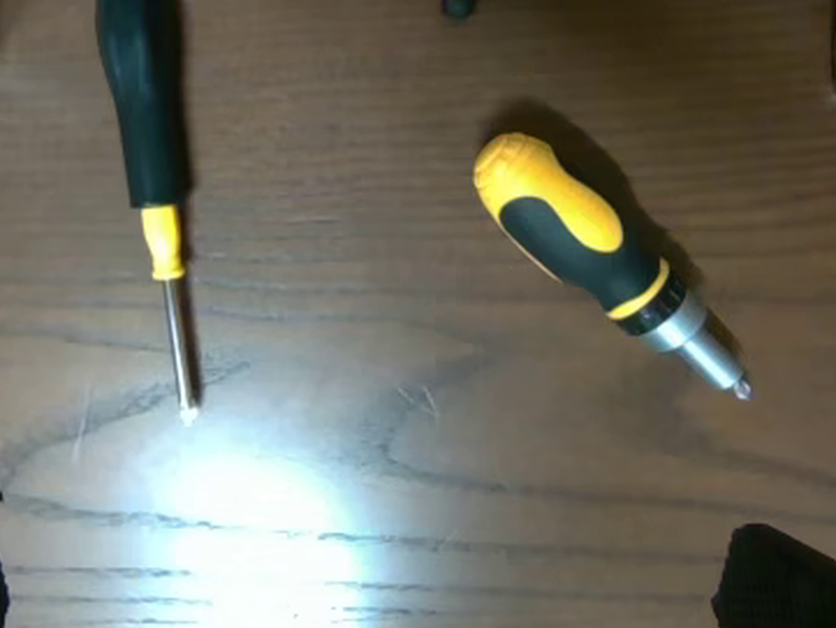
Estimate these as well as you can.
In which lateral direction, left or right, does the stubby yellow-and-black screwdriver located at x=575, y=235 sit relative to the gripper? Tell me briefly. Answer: Right!
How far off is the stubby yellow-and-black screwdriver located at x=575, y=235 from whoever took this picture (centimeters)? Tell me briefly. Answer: About 21.9 centimeters from the camera.
